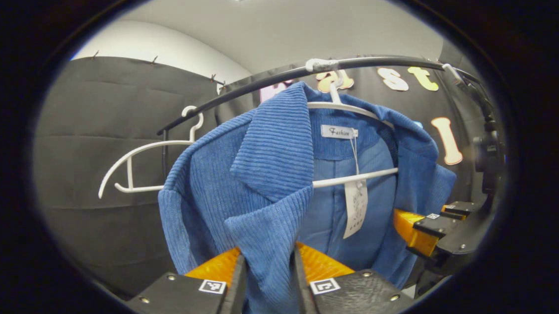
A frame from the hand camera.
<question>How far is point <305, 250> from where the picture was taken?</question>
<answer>That's 10.0 cm.</answer>
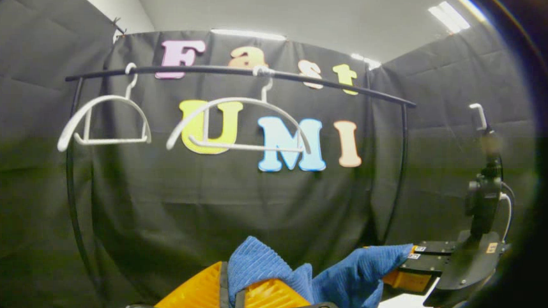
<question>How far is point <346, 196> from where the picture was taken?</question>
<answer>That's 108.4 cm.</answer>
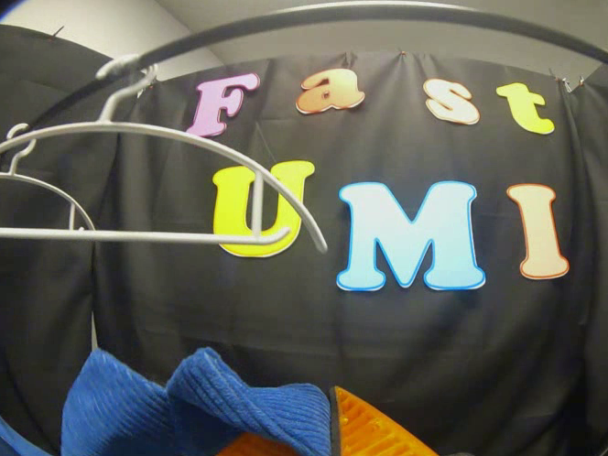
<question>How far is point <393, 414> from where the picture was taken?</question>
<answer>That's 54.3 cm.</answer>
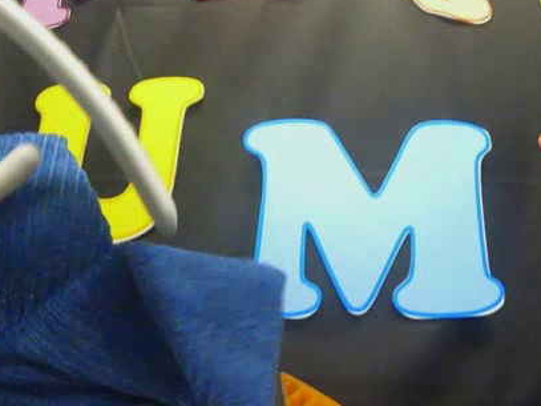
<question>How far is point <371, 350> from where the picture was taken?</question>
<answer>That's 48.8 cm.</answer>
